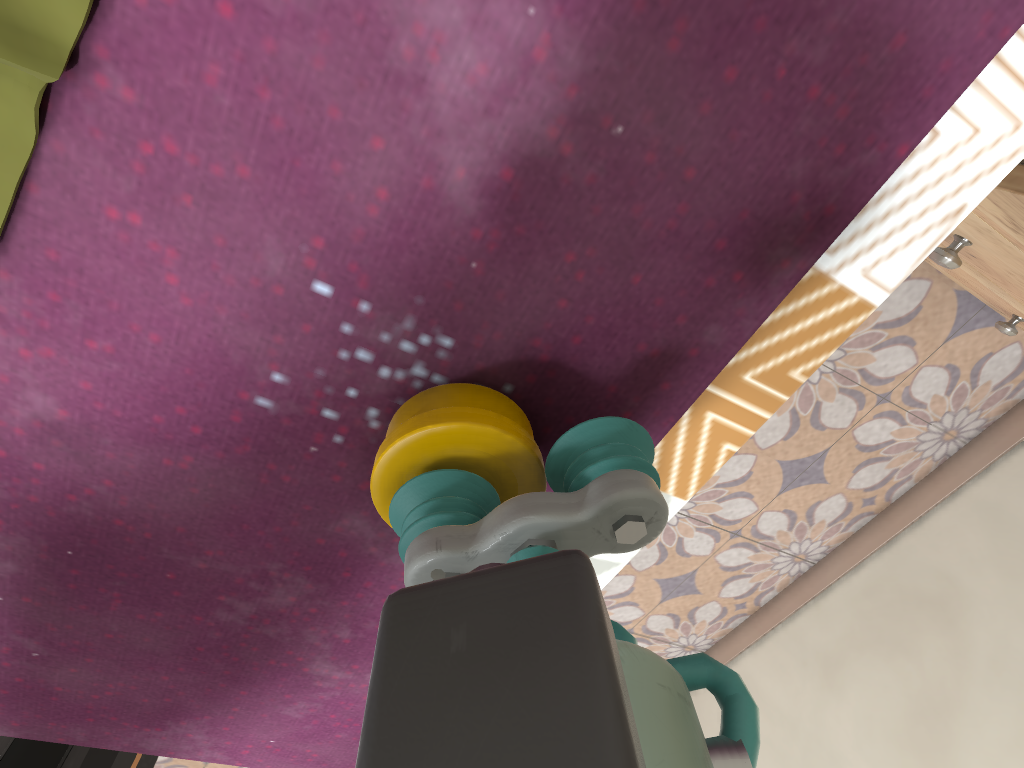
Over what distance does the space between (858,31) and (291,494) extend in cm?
21.2

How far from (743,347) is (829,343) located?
29 millimetres

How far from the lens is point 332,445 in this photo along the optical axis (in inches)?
6.90

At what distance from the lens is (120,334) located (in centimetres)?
14.8

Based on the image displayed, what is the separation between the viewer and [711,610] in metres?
1.59

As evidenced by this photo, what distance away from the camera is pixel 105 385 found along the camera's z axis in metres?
0.16

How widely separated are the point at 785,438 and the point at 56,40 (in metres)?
1.35

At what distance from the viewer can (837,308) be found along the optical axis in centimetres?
16.3

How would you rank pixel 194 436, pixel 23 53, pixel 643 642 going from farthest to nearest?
1. pixel 643 642
2. pixel 194 436
3. pixel 23 53

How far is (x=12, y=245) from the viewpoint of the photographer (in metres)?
0.13

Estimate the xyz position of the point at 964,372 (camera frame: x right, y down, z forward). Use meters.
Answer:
(1.011, -0.026, 1.148)

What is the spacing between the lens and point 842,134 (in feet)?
0.43

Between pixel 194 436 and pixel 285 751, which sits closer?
pixel 194 436

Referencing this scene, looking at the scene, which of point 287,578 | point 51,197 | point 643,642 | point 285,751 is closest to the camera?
point 51,197

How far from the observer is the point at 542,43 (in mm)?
117

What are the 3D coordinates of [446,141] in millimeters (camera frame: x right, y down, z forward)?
(-16, -60, 126)

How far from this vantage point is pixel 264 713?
26.9 cm

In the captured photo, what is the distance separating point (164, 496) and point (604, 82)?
7.59 inches

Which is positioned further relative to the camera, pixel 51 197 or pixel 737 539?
pixel 737 539

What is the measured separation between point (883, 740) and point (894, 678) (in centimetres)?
14.0

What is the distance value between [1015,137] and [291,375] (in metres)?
0.21

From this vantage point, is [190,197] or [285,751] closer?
[190,197]

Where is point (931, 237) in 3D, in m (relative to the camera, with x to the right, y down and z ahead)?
(0.124, -0.043, 0.152)
